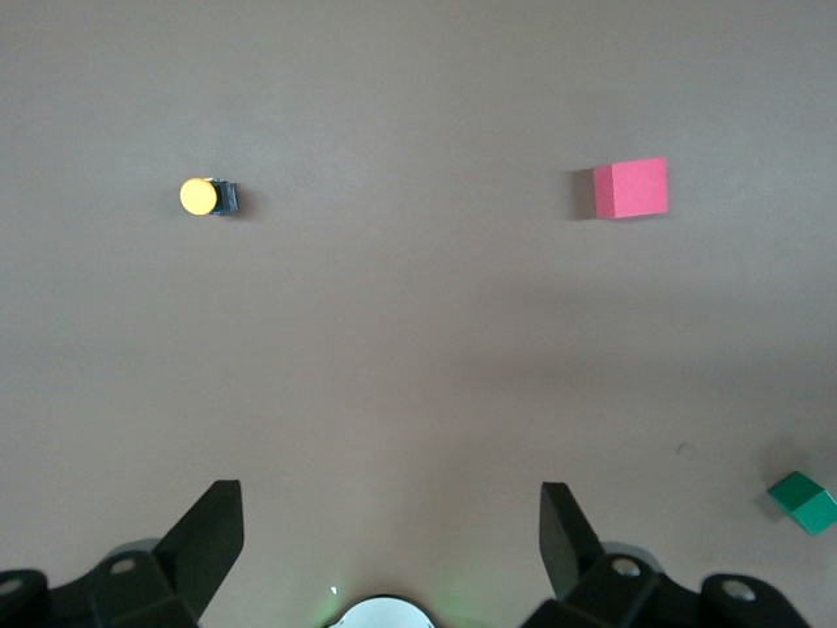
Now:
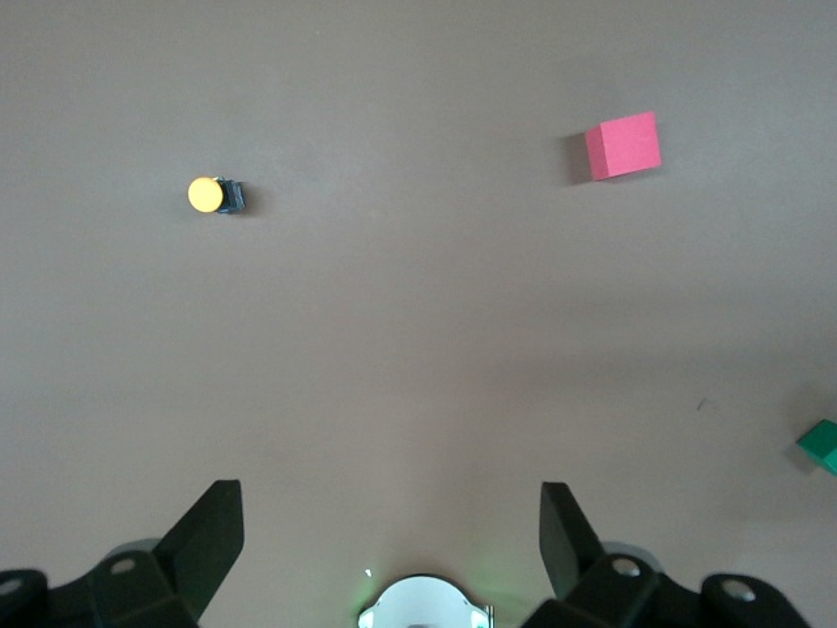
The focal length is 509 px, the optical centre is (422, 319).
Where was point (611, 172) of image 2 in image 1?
[617, 213]
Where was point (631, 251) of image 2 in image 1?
[627, 292]
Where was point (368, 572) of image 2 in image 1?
[333, 589]
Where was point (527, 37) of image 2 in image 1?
[545, 66]
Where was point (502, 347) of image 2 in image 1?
[490, 375]
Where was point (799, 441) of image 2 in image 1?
[771, 490]
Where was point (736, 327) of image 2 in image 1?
[722, 375]
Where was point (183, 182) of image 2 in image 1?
[175, 177]
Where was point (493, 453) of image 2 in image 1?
[471, 480]
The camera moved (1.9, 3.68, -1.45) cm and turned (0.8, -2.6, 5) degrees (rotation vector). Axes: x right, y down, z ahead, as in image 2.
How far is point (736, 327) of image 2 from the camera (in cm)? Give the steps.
In image 1: (722, 375)
Lens distortion: small
Corrected for the turn = (722, 375) rotated by (-0.8, 2.6, -5) degrees = (759, 356)
Shift in y = 356 - 327 = 29 px
Pixels from centre = 356 - 319 = 37 px
Depth = (focal length * move down - pixels from centre * move ahead) / shift = (509 * 3.68 - 37 * (-1.45)) / 29 = (1873.12 - (-53.65)) / 29 = 1926.77 / 29 = 66.4 cm
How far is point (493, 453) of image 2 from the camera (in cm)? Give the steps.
In image 1: (471, 480)
Lens distortion: small
Corrected for the turn = (471, 480) rotated by (-0.8, 2.6, -5) degrees = (509, 483)
Shift in y = 483 - 453 = 30 px
Pixels from centre = 483 - 319 = 164 px
Depth = (focal length * move down - pixels from centre * move ahead) / shift = (509 * 3.68 - 164 * (-1.45)) / 30 = (1873.12 - (-237.8)) / 30 = 2110.92 / 30 = 70.4 cm
